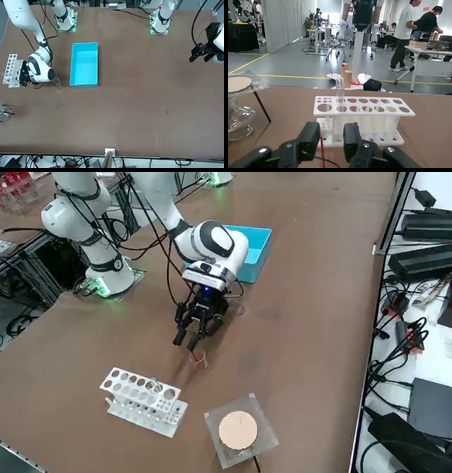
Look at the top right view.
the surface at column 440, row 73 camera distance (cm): 223
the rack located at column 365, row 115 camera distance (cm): 28
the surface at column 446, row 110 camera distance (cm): 50
